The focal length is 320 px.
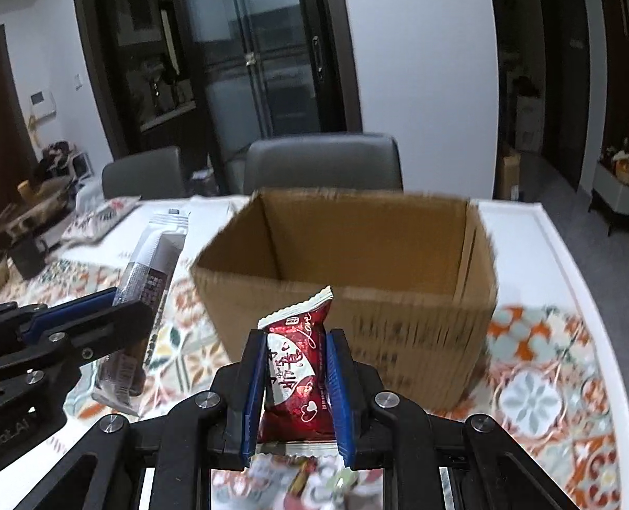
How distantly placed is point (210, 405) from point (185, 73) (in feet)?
12.496

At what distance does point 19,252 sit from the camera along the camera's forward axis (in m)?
0.547

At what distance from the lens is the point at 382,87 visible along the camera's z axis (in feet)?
3.850

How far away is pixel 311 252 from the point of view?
38.1 cm

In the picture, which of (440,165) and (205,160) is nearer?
(440,165)

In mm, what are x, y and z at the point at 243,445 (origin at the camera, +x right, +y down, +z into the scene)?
(-17, 46, 66)

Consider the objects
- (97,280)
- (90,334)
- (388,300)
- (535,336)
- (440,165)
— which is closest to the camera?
(90,334)

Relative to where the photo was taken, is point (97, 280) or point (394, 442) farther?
point (97, 280)

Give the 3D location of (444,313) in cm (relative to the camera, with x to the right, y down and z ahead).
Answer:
(8.1, 3.6, 18.6)

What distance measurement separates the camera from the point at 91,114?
1555 millimetres

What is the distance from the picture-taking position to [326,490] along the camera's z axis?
0.729 feet

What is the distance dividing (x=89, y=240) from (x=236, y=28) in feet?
3.978

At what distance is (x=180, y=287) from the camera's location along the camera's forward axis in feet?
1.583

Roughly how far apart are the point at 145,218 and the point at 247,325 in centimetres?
62.6

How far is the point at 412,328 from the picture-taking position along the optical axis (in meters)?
0.203

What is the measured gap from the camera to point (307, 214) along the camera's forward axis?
0.350 metres

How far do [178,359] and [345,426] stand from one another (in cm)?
34.9

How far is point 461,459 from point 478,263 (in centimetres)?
21.1

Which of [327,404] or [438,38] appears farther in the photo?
[438,38]

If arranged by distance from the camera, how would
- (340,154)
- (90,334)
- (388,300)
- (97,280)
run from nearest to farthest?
1. (90,334)
2. (388,300)
3. (97,280)
4. (340,154)

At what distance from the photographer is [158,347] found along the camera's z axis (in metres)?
0.380

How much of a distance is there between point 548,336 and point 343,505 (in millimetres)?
295

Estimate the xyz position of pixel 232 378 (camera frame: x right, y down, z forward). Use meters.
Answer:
(-0.024, 0.037, 0.090)
